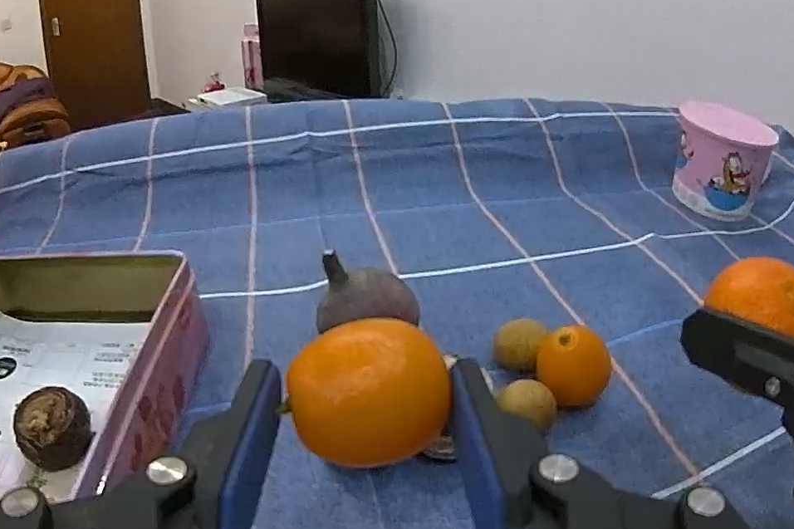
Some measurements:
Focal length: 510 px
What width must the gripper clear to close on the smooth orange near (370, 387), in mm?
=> 36 millimetres
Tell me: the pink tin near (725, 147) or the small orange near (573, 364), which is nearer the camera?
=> the small orange
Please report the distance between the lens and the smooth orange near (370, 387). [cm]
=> 10.4 centimetres
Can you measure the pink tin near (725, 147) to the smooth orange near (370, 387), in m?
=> 0.397 metres
